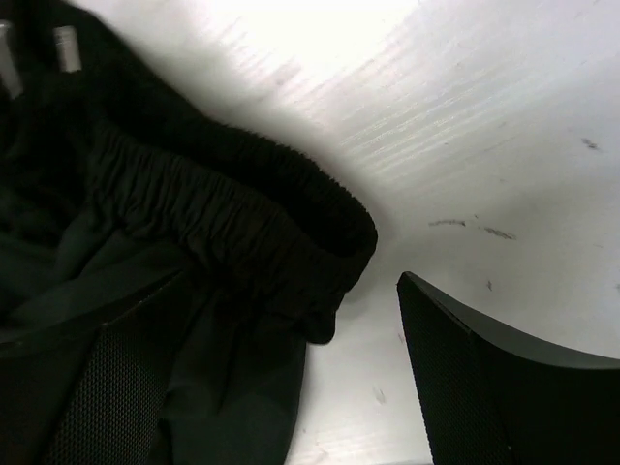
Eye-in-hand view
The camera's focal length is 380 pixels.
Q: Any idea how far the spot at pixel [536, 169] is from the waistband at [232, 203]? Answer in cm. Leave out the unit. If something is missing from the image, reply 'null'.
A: 12
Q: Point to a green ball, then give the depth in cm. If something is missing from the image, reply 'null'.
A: null
